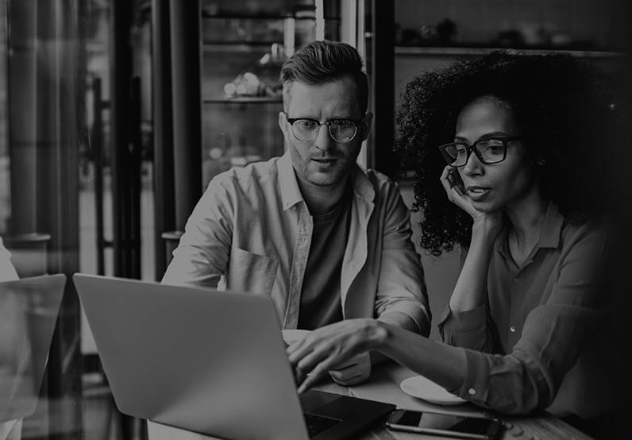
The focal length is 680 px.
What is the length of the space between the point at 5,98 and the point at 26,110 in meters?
0.10

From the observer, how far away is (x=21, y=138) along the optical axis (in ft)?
6.22

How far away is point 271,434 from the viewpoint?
98 centimetres

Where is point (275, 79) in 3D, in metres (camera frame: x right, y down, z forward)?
(-0.22, -0.74, 3.62)

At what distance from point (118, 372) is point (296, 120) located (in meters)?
0.92

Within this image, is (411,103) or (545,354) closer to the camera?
(545,354)

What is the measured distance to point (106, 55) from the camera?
3.44m

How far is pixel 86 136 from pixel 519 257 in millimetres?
2044

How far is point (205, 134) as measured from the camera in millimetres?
3684

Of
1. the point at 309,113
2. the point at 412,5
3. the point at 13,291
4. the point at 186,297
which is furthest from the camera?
the point at 412,5

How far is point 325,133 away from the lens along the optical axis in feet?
5.90

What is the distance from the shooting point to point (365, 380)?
1342 mm

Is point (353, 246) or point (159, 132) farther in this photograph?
point (159, 132)

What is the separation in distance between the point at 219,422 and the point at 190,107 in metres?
2.11

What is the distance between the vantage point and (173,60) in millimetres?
2984

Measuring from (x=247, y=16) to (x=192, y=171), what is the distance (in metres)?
1.12

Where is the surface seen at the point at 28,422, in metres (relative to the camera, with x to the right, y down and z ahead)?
(-0.71, 0.50, 1.69)

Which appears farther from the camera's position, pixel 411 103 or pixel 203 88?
pixel 203 88

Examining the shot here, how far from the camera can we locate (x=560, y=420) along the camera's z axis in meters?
1.12

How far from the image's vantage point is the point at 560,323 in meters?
1.25

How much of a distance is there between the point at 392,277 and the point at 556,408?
0.59 m

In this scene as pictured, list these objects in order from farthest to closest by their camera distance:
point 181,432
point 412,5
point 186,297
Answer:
point 412,5 > point 181,432 > point 186,297

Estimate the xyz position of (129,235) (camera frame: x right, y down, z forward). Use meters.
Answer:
(-0.98, 0.08, 3.59)
